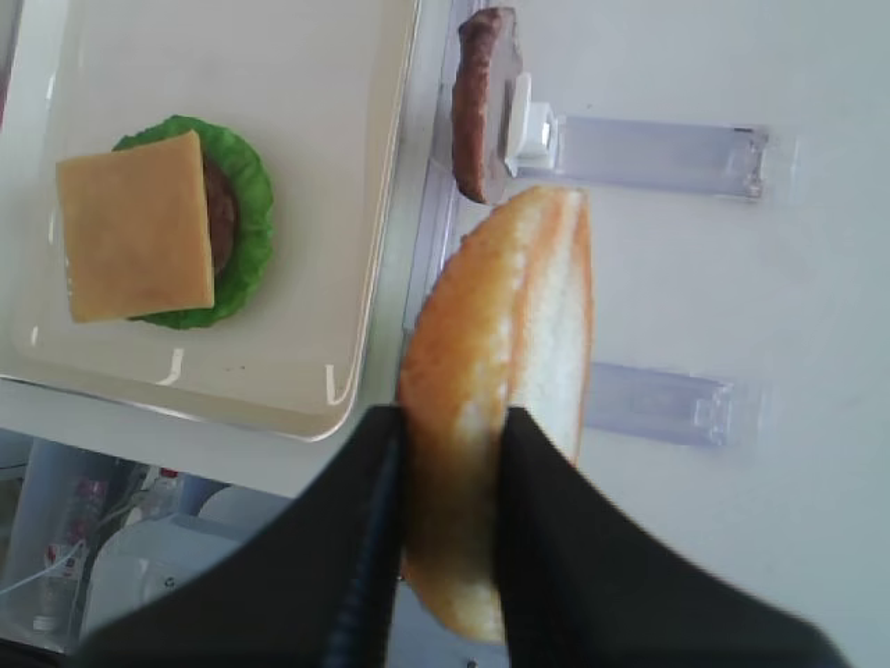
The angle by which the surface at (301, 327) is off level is 1°.
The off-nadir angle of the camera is 14°.
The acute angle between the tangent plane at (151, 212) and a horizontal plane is 0°.
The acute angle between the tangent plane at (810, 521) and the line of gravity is 90°.
